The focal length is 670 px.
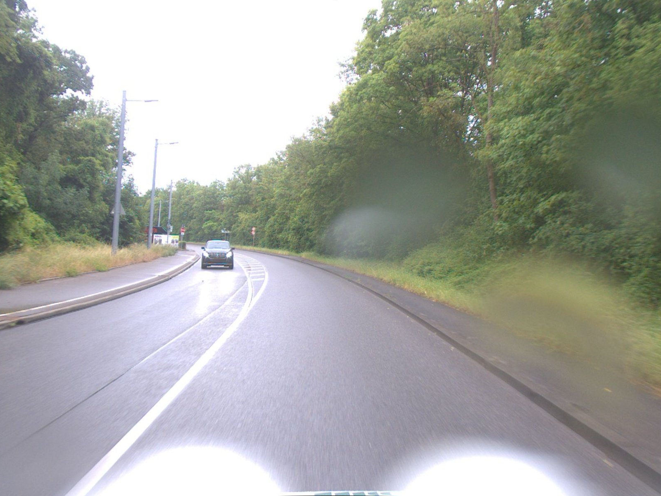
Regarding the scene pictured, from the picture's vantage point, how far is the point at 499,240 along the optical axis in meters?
23.3

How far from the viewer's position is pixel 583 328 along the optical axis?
30.0ft

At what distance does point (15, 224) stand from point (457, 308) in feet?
48.2

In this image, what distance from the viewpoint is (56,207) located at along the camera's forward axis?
145 feet

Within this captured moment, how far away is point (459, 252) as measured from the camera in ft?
81.8

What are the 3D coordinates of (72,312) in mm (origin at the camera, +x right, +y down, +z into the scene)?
(-5665, 1347, 14700)

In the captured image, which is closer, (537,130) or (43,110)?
(537,130)

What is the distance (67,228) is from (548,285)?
34.9 m

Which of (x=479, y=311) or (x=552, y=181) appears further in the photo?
(x=552, y=181)

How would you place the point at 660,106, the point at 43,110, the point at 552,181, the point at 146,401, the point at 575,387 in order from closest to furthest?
the point at 146,401 < the point at 575,387 < the point at 660,106 < the point at 552,181 < the point at 43,110

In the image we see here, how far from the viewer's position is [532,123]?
19.8 m

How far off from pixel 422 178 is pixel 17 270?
26.3 metres

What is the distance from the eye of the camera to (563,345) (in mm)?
9700

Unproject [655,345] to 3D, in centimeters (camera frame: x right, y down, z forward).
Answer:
(356, 102, 731)

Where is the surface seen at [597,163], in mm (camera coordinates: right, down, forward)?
(7174, -2176, 17859)

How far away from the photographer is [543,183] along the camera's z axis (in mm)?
21817

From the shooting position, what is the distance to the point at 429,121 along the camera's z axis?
111 ft

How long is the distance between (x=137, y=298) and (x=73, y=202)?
29889 mm

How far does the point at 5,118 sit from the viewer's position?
36.4 metres

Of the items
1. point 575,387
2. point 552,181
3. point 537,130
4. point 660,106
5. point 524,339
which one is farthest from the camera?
point 552,181

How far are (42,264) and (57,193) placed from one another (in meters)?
25.0

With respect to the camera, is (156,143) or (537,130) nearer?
(537,130)

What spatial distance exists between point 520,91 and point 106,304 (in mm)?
14094
